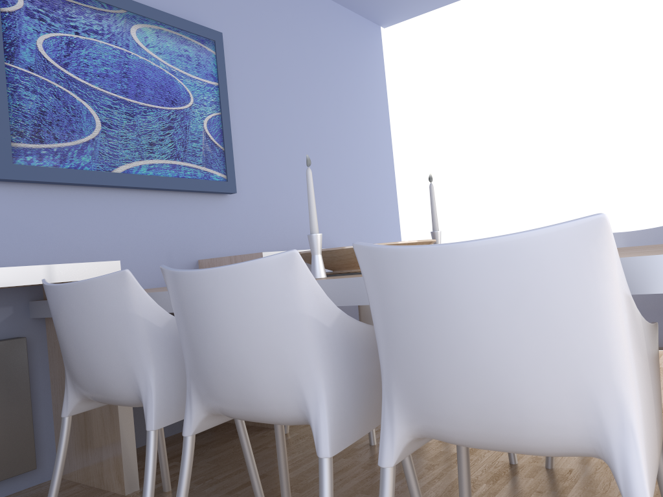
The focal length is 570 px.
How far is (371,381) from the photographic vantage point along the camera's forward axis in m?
1.31

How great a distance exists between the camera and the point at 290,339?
3.89ft

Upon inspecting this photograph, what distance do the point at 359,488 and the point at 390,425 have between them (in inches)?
37.5

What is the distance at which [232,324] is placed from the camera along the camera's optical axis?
122 centimetres

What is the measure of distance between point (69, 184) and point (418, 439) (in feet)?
6.41

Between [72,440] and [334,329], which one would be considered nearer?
[334,329]

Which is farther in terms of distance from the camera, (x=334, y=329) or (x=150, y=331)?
(x=150, y=331)

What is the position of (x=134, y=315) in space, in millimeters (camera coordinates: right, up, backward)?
(-520, -177, -1514)

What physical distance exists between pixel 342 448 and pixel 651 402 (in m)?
0.59

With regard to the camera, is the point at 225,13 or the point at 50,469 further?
the point at 225,13

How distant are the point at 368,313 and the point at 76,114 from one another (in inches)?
59.5

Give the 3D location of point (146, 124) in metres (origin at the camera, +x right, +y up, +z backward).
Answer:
(-0.88, 0.59, -2.74)

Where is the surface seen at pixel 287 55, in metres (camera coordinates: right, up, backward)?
(-0.29, 1.26, -3.77)

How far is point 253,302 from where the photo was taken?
3.90 ft

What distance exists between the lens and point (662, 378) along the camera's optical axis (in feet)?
9.79

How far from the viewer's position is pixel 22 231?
2.29 metres

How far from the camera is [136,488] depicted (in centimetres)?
209

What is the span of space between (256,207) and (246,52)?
94 centimetres

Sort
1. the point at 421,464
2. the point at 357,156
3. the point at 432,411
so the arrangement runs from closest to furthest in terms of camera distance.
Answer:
1. the point at 432,411
2. the point at 421,464
3. the point at 357,156

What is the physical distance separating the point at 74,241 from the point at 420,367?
1.96 m

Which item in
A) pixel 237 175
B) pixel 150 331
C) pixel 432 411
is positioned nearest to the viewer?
pixel 432 411

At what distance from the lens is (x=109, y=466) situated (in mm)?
2100

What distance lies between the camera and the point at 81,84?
98.0 inches
